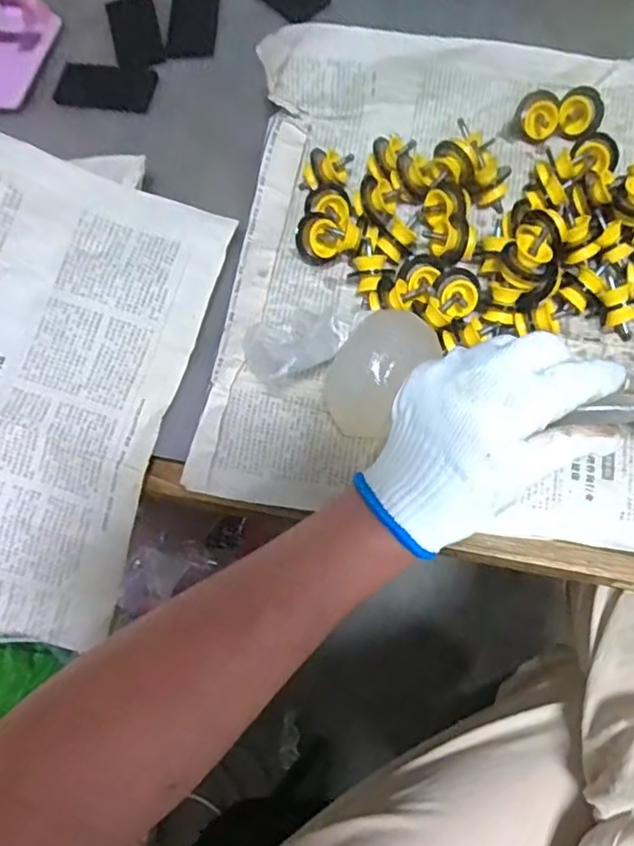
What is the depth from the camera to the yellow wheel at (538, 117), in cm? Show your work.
Opposite edges: (537, 90), (537, 144)
Actual size across the line of sight ≈ 4.1 cm
Apparent size = 144 − 90 = 54 px
Focal length ≈ 600 px
Depth = focal length × actual size ÷ apparent size = 600 × 4.1 ÷ 54 = 45.6 cm
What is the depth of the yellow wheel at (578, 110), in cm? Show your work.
Opposite edges: (578, 86), (578, 139)
Actual size across the line of sight ≈ 3.9 cm
Apparent size = 139 − 86 = 53 px
Depth = focal length × actual size ÷ apparent size = 600 × 3.9 ÷ 53 = 44.2 cm
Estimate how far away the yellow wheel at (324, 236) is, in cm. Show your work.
Opposite edges: (320, 213), (320, 265)
Actual size across the line of sight ≈ 3.7 cm
Apparent size = 265 − 213 = 52 px
Depth = focal length × actual size ÷ apparent size = 600 × 3.7 ÷ 52 = 42.7 cm
